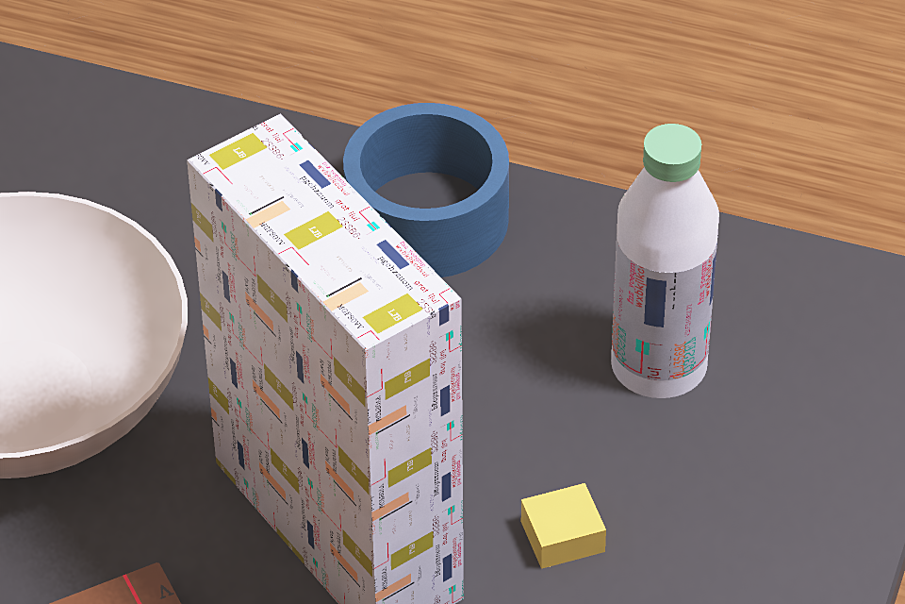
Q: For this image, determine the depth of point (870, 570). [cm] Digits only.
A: 169
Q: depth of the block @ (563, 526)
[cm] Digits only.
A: 169
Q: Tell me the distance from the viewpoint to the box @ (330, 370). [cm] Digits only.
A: 154
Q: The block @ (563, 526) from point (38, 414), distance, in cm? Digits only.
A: 30
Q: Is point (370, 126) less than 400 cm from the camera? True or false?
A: True
